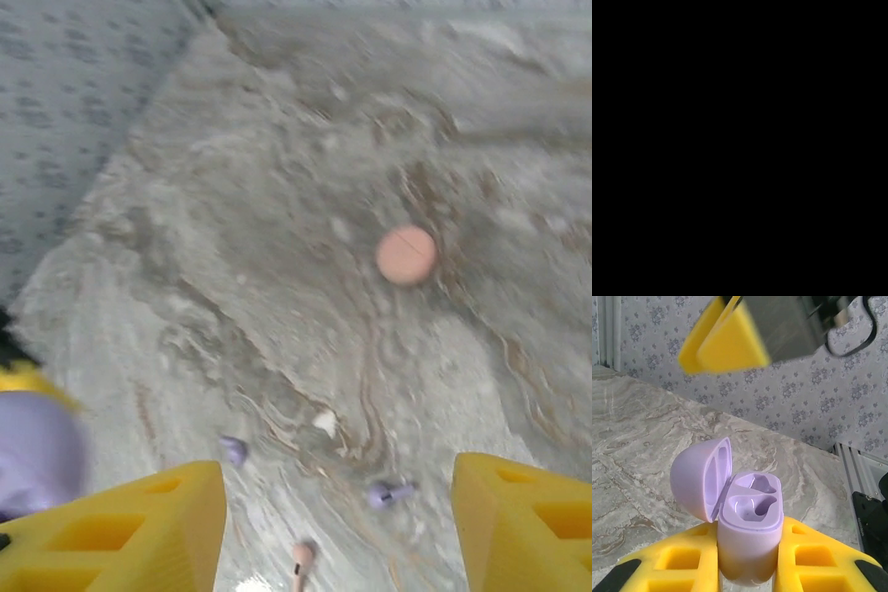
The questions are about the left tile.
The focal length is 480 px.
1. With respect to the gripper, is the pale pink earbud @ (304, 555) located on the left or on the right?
The pale pink earbud @ (304, 555)? left.
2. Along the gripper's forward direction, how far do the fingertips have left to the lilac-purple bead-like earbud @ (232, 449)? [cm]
24.0 centimetres in the pointing direction.
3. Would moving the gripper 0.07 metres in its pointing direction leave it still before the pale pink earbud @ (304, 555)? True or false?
true
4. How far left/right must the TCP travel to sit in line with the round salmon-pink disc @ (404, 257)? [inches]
2.3 inches to the right, roughly.
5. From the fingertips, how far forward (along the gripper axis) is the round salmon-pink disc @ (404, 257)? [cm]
29.5 centimetres or so.
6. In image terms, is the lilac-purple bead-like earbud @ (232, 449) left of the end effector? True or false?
true
